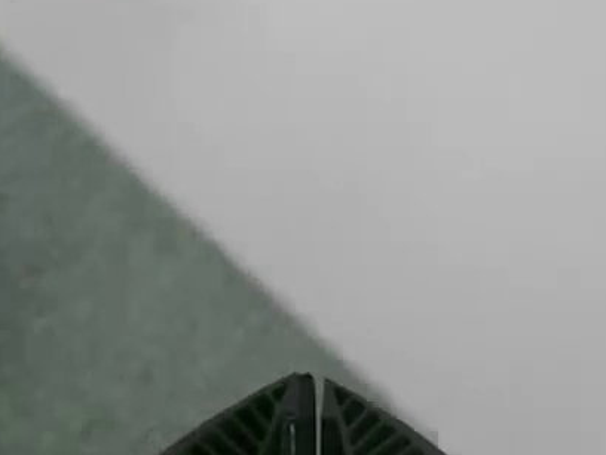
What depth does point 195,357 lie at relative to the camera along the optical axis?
48.9 centimetres

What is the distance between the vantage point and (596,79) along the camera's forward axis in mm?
403

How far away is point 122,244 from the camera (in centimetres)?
49.3

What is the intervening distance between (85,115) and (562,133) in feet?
1.14

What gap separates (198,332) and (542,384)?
0.989 feet

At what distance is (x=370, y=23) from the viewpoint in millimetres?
424

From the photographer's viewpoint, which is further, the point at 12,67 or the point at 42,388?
the point at 12,67

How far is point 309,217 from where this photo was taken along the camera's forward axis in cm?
53.0

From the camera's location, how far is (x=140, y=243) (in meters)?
0.51

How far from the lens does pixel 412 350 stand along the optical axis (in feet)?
1.94

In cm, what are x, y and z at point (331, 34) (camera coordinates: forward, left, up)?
(43.6, -1.9, 12.3)

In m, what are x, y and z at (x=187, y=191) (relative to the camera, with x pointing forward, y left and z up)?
(0.547, 0.091, 0.029)

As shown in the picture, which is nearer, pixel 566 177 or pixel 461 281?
pixel 566 177

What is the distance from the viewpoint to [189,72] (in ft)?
1.58

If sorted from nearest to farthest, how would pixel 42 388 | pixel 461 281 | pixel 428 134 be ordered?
pixel 42 388 → pixel 428 134 → pixel 461 281

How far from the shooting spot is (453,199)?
48.1 centimetres

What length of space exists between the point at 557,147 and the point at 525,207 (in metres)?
0.05

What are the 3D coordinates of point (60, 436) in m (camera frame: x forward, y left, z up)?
(0.391, 0.138, -0.120)

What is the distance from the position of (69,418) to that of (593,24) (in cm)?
38.2

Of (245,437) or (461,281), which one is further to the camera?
(461,281)

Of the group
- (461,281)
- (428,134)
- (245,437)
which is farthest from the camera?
(461,281)

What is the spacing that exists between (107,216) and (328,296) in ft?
0.63

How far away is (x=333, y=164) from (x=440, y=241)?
0.333 feet
